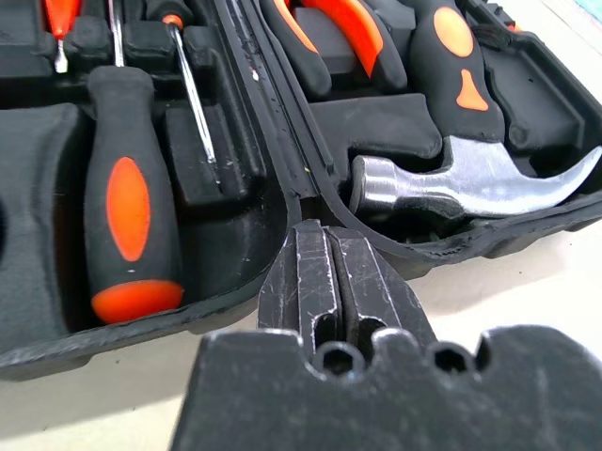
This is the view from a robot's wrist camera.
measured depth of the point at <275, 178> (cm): 11.8
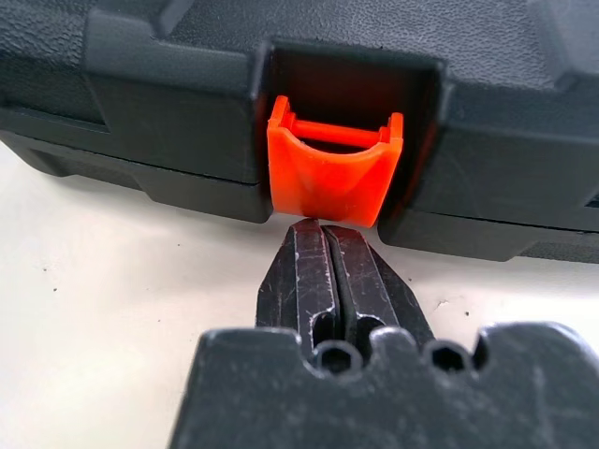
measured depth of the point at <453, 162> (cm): 6.8
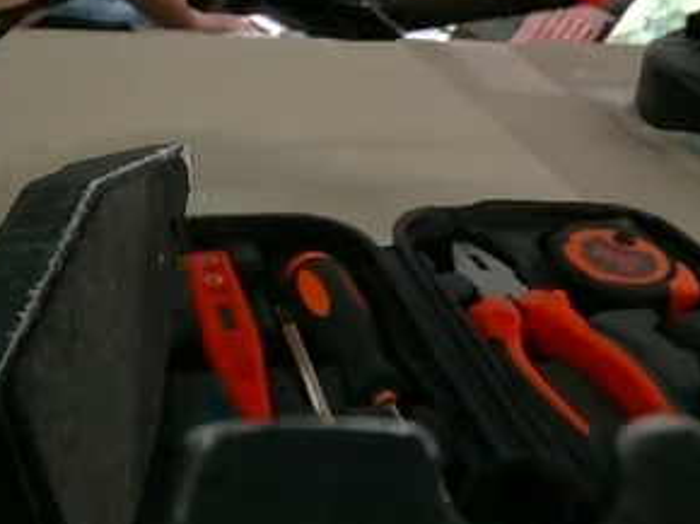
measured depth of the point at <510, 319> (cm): 34.8
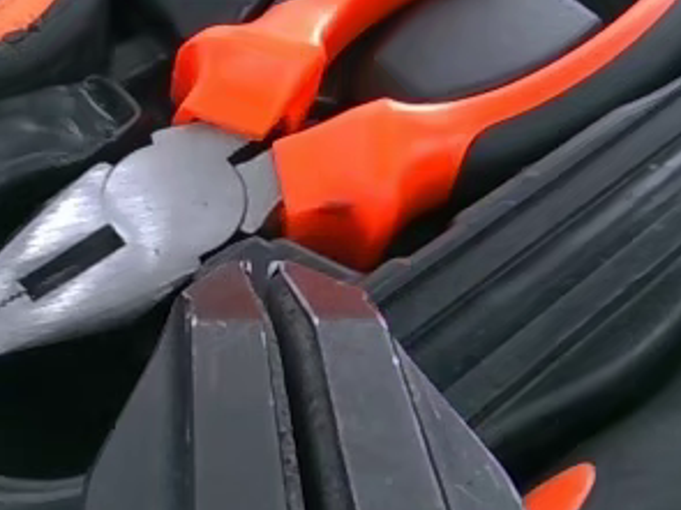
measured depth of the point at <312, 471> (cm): 6.4
